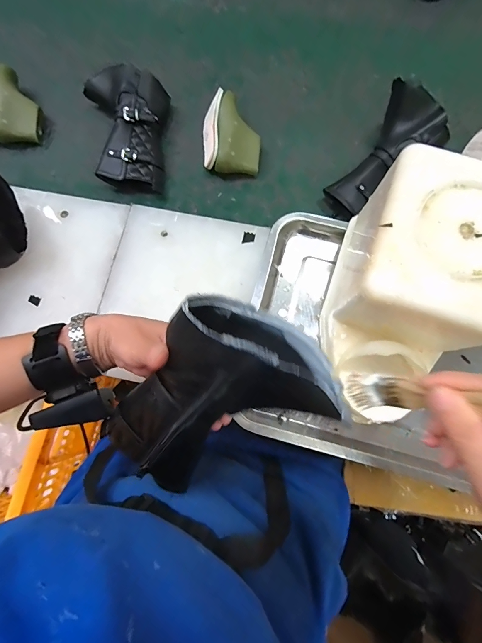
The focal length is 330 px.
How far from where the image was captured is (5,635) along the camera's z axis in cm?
13.4

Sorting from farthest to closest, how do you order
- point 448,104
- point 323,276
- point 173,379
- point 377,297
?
point 448,104 > point 323,276 > point 377,297 > point 173,379

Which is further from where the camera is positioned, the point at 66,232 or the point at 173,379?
the point at 66,232

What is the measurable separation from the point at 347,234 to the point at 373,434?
251 mm

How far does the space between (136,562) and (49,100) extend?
70.2 cm

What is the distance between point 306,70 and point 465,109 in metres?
0.279

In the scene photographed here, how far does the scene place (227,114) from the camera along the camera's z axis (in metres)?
0.518

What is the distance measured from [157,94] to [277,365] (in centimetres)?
54.4

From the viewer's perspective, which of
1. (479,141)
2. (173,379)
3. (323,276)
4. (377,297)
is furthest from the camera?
(479,141)

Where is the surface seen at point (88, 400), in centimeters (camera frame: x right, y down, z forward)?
(-14.2, 7.4, 31.2)

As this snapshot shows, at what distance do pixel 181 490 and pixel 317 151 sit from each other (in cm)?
53.8

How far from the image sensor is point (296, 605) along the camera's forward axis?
1.002 feet

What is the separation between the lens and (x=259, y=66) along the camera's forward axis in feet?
1.931

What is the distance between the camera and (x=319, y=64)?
586 mm

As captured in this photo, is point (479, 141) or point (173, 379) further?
point (479, 141)

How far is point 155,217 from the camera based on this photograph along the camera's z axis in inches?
18.90

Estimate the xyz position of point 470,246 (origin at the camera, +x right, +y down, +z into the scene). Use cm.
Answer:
(18.7, -6.1, 27.1)

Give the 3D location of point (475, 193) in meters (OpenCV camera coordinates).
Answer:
(0.196, -0.107, 0.277)

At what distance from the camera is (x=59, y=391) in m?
0.308

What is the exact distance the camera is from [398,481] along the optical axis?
1.700 ft

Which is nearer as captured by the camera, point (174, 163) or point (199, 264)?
point (199, 264)

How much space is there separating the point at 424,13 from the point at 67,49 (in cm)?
67.6

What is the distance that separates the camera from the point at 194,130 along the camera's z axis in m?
0.569
